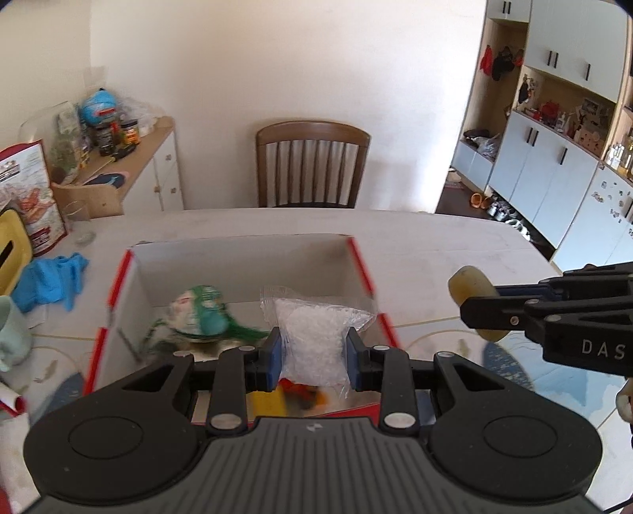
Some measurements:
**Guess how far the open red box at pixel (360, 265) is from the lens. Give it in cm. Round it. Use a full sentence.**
From the viewpoint of this photo, the open red box at pixel (360, 265) is 33 cm away.

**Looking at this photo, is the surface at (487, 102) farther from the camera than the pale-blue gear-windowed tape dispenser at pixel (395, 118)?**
I can't find the pale-blue gear-windowed tape dispenser in this picture.

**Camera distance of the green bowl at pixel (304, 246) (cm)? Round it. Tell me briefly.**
No green bowl in view, so I can't say.

